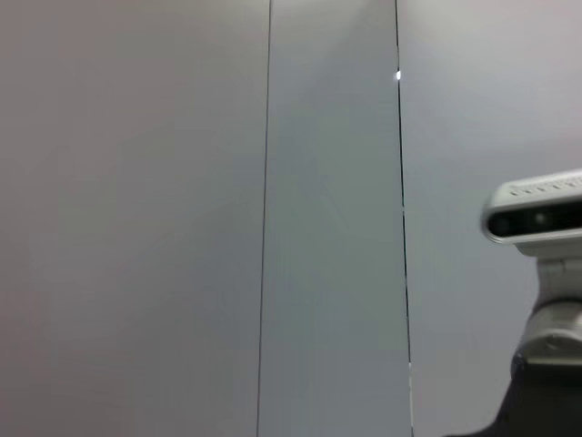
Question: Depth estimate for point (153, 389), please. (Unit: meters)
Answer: approx. 0.537 m

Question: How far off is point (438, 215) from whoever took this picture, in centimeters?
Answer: approx. 94.7 cm

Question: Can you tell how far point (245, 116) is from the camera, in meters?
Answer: approx. 0.702 m

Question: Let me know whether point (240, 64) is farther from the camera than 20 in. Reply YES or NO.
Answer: YES

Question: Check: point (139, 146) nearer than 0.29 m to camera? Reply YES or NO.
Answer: NO

